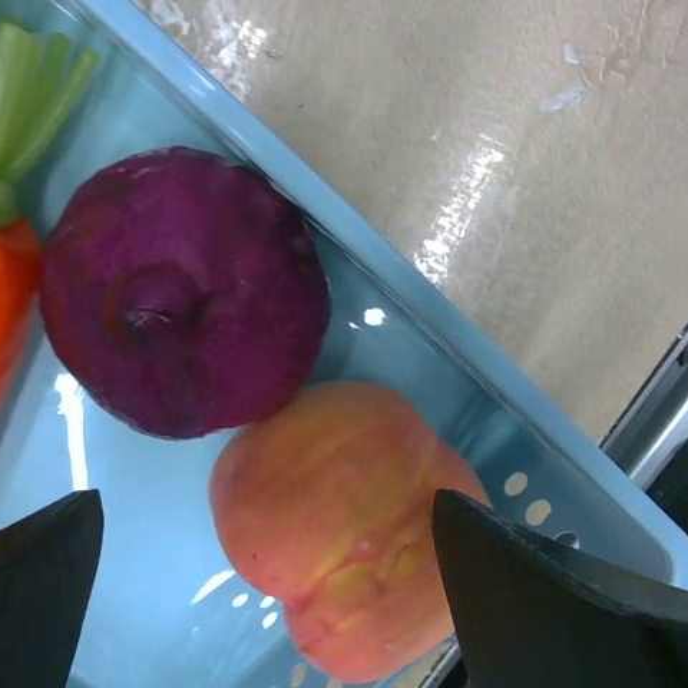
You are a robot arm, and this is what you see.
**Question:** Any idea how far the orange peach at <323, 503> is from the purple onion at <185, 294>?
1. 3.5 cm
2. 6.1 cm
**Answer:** 2

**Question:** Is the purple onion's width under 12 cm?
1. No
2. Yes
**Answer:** 2

